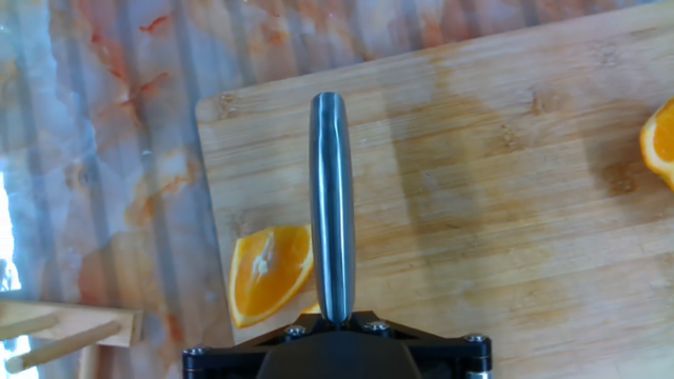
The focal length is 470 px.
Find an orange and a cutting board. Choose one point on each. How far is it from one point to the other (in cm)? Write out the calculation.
Orange: at (272, 259), depth ≈ 27.4 cm
Cutting board: at (516, 205), depth ≈ 30.3 cm
Gap across the image ≈ 15.4 cm
Depth gap = 30.3 - 27.4 = 2.9 cm
Distance = √(gap across the image² + depth gap²) = √(15.4² + 2.9²) = 15.7 cm
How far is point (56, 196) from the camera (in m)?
0.33
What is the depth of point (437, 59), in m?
0.32
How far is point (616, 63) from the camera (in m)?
0.31
